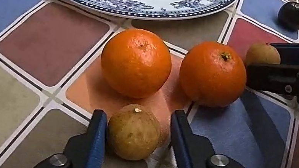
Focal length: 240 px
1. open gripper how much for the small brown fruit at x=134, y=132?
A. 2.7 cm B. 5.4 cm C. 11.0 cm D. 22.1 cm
A. 2.7 cm
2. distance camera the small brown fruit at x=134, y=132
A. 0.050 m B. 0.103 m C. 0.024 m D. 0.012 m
B. 0.103 m
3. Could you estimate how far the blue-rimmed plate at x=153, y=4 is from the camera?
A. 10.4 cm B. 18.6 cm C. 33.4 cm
B. 18.6 cm
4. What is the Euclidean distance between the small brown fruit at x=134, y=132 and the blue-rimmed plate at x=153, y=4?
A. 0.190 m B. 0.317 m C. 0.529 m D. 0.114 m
D. 0.114 m
